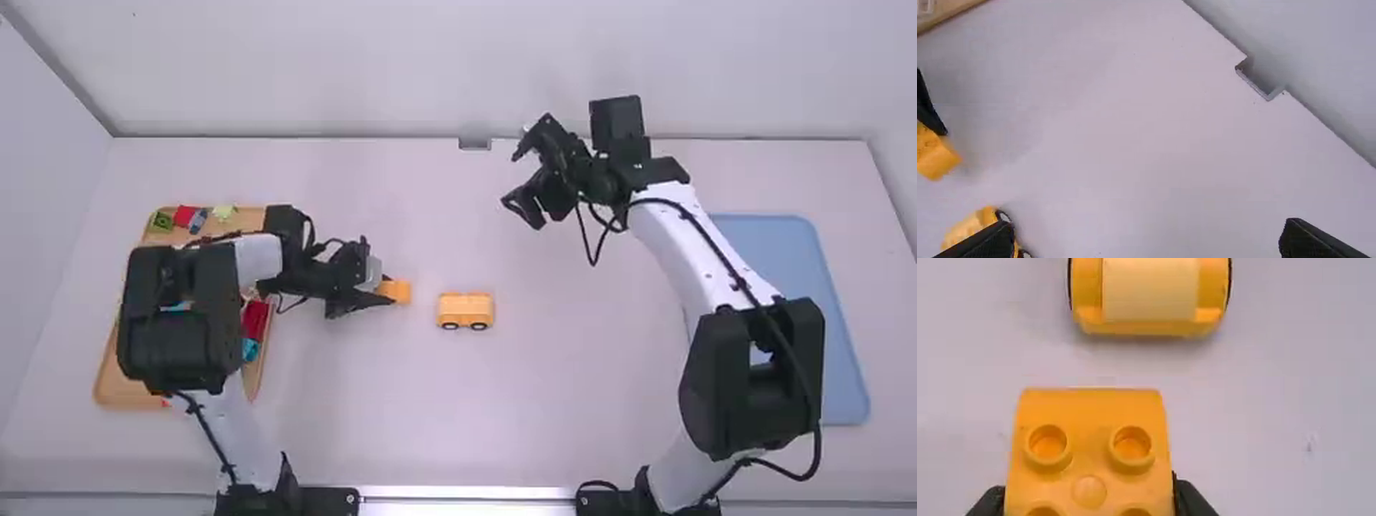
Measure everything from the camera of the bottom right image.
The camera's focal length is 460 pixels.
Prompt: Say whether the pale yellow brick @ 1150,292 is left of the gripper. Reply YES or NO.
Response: NO

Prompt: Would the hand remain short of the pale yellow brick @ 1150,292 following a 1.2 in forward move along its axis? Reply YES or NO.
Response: YES

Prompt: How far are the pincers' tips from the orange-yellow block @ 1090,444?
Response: 0.015 m

